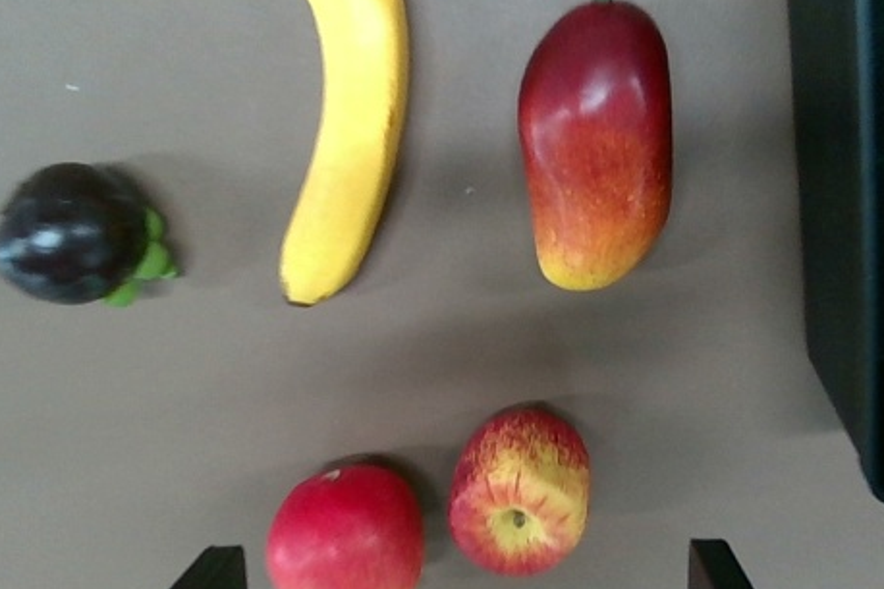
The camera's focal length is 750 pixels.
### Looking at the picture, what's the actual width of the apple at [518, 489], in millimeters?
64mm

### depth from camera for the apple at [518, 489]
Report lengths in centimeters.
33.4cm

